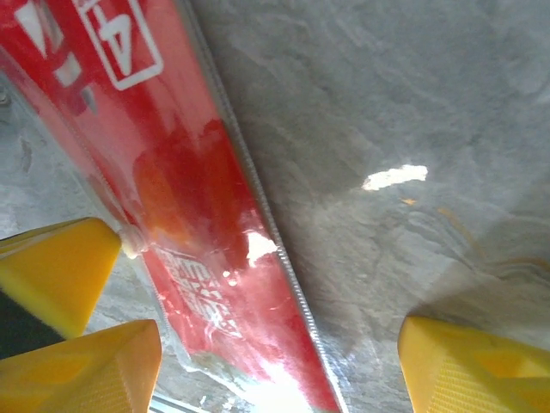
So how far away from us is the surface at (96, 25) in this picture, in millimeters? 72
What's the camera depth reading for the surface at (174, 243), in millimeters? 105
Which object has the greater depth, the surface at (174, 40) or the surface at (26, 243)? surface at (26, 243)
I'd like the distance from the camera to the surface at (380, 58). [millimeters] 57
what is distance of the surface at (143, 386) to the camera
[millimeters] 84
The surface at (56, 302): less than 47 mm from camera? No.
